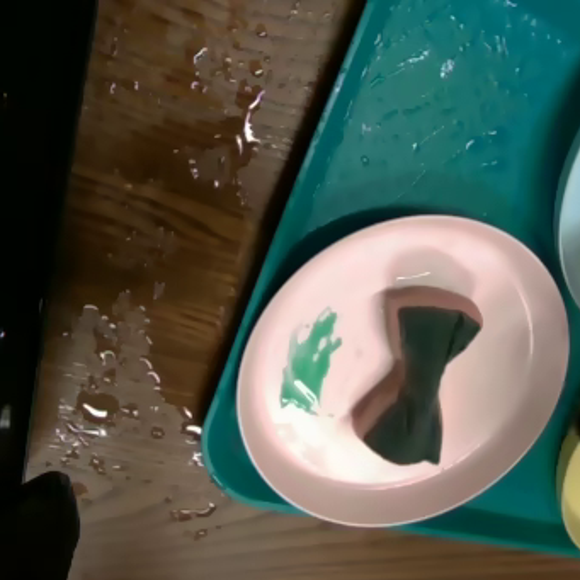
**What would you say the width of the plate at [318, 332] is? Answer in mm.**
184 millimetres.

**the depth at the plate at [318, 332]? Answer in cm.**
28.9 centimetres.

